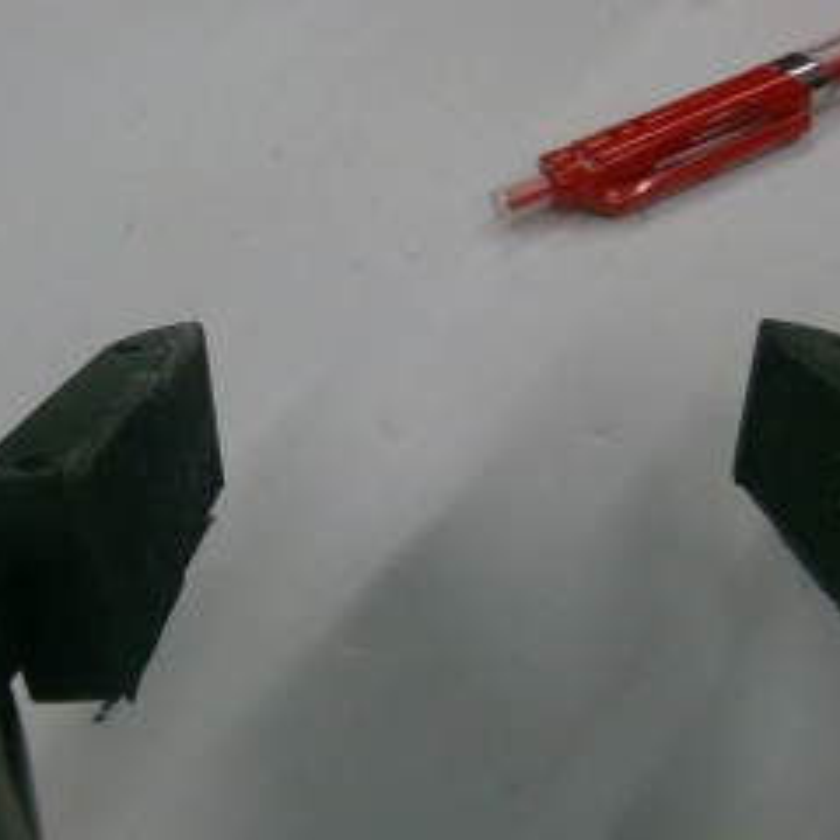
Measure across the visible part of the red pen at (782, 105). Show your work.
Real span ≈ 1.4 cm
Endpoints: (766, 65), (795, 136)
Span in the image = √((795 - 766)² + (136 - 65)²) = 77 px
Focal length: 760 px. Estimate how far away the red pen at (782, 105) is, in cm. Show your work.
Distance from the camera = focal length · real span / span in the image = 760 · 1.4 / 77 = 13.8 cm
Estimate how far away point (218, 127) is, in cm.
18.7
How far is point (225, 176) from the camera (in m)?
0.177
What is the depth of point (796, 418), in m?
0.091
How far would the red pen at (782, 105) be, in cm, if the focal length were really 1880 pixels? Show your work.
Distance from the camera = focal length · real span / span in the image = 1880 · 1.4 / 77 = 34.2 cm
